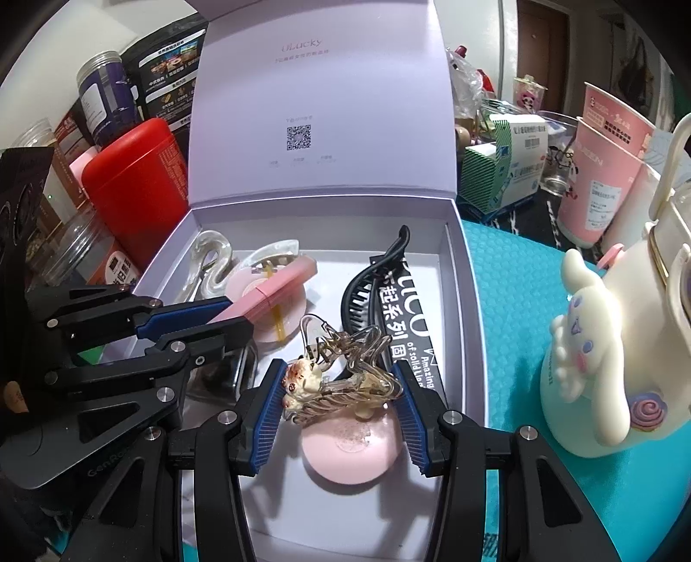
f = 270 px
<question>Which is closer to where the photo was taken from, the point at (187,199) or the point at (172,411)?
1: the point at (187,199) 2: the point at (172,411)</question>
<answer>2</answer>
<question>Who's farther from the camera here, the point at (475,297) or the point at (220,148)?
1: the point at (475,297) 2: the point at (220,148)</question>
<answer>2</answer>
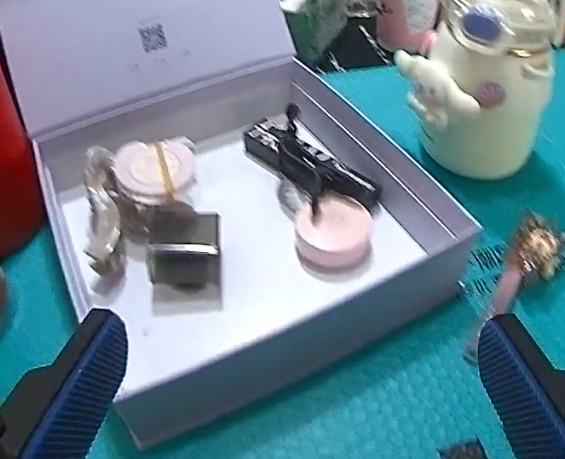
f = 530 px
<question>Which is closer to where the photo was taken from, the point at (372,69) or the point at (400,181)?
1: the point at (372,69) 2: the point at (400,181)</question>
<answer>2</answer>
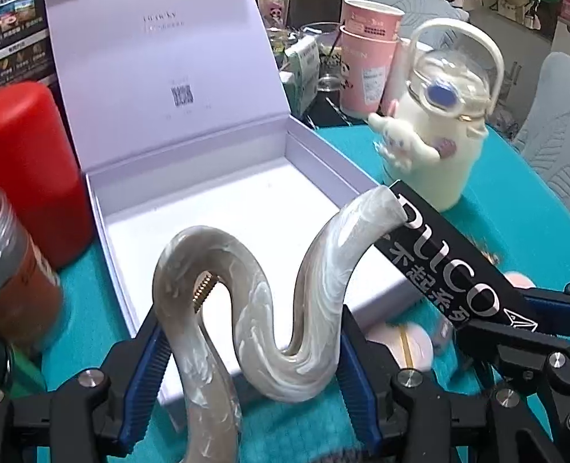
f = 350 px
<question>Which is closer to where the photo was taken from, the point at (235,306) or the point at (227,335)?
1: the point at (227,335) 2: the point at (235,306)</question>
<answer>2</answer>
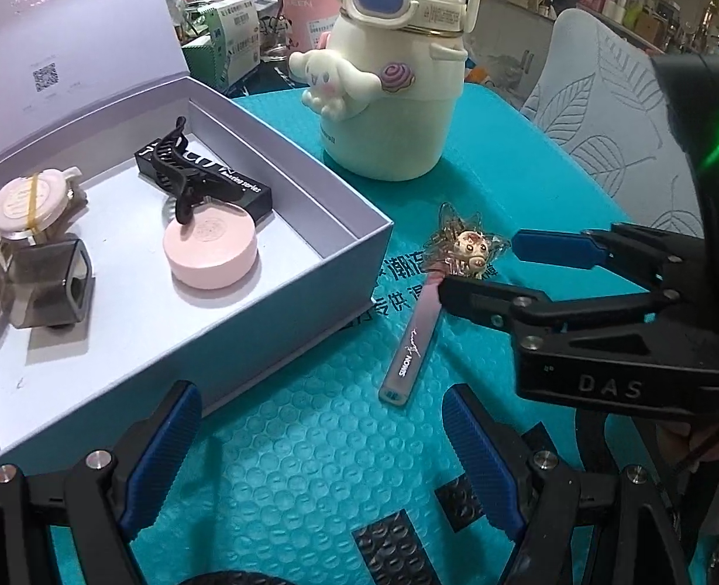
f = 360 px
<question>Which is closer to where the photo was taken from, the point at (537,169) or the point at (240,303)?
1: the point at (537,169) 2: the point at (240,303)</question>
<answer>2</answer>
